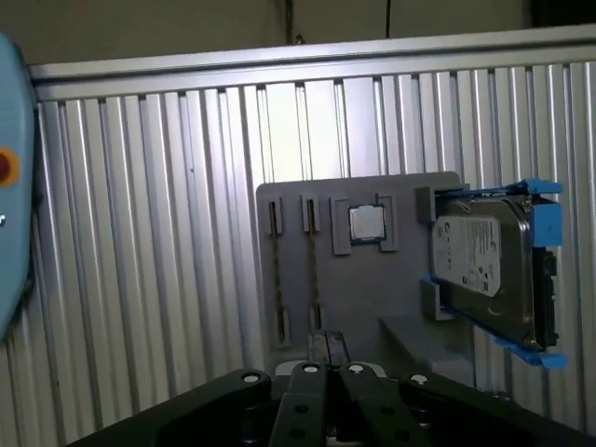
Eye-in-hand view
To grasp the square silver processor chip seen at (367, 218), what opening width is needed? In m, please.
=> 0.034 metres
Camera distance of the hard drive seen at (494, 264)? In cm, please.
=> 26.2 centimetres
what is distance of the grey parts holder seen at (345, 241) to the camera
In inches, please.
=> 14.2 inches
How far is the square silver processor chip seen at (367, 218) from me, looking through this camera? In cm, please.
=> 35.8 centimetres
